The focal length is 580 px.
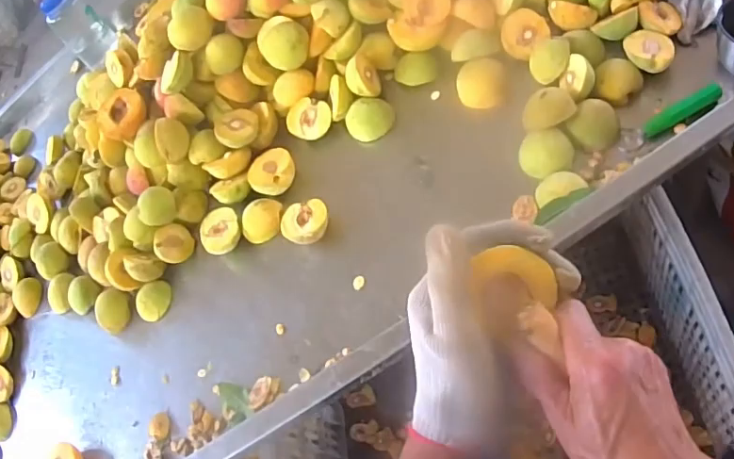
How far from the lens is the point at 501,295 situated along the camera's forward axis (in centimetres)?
33.0

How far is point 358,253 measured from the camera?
2.169 ft

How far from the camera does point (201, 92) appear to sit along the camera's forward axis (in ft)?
2.651

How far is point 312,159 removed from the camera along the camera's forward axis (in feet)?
2.473

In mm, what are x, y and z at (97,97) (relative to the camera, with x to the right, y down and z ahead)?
(-487, -224, 929)

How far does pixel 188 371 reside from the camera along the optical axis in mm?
683

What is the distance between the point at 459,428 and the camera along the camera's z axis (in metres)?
0.329

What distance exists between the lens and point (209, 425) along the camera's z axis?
2.065 feet

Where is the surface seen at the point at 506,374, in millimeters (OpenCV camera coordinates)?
(81, 87, 331)

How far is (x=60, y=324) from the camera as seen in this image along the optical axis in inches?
32.75

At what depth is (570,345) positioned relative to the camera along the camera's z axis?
31.3 cm
